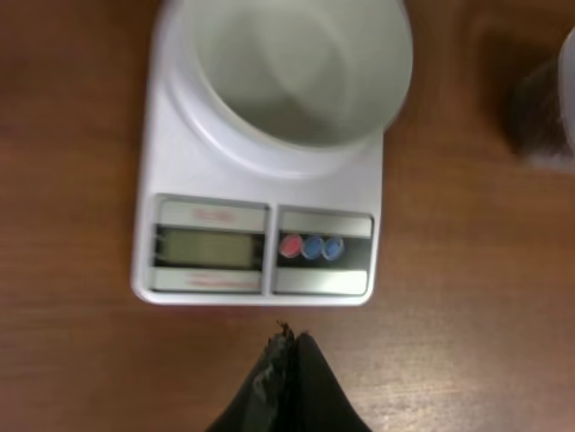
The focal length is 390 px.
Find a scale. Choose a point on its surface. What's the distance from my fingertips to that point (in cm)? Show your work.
Where the fingertips would meet: at (295, 354), depth ≈ 9.5 cm
Scale: at (260, 203), depth ≈ 23.7 cm
Forward = object depth − fingertip depth = 23.7 − 9.5 = 14.2 cm
Right of the fingertips ≈ -2.3 cm
Down from the fingertips ≈ -4.2 cm
Total distance = √(forward² + right² + down²) = √(14.2² + (-2.3)² + (-4.2)²) = 15.0 cm
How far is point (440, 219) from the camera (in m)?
0.31
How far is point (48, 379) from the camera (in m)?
0.21
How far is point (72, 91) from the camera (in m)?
0.23
